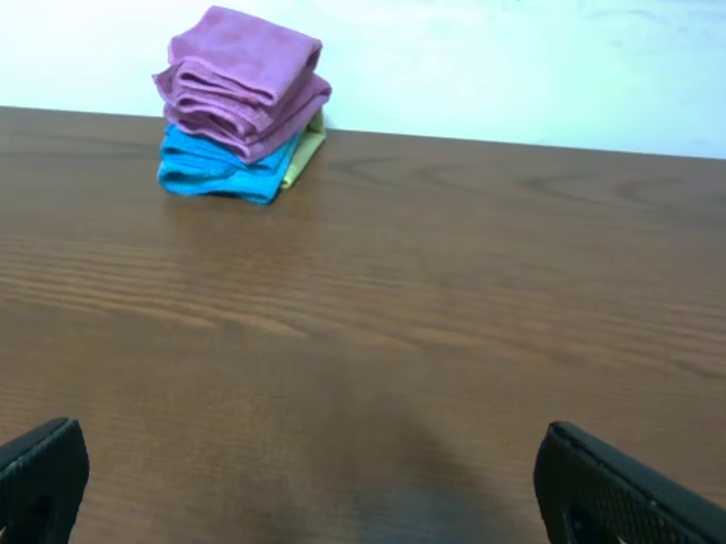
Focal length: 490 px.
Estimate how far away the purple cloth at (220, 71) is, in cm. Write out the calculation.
True size ~ 14.3 cm
Endpoints: (169, 45), (310, 116)
Apparent size = sqrt((310 - 169)**2 + (116 - 45)**2) = 158 px
Depth = focal length * true size / apparent size = 490 * 14.3 / 158 = 44.3 cm
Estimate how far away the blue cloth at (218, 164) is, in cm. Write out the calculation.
True size ~ 11.6 cm
Endpoints: (162, 160), (287, 169)
Apparent size = sqrt((287 - 162)**2 + (169 - 160)**2) = 125 px
Depth = focal length * true size / apparent size = 490 * 11.6 / 125 = 45.5 cm
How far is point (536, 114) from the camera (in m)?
0.587
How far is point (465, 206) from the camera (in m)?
0.466
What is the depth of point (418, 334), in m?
0.334
